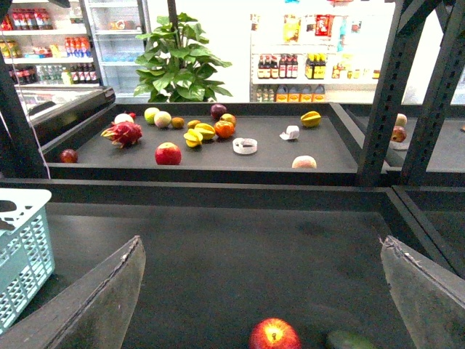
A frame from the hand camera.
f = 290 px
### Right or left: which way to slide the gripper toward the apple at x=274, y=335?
Right.

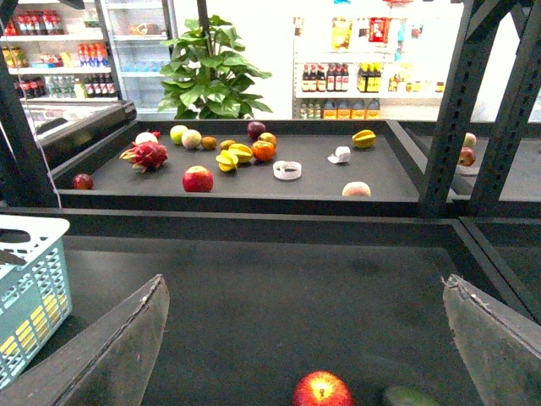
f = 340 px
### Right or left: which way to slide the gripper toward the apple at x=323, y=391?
Right.

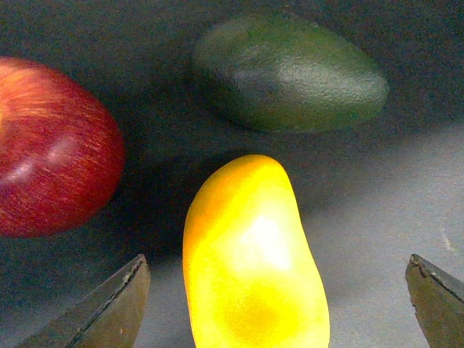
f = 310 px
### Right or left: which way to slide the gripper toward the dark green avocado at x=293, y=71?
Right.

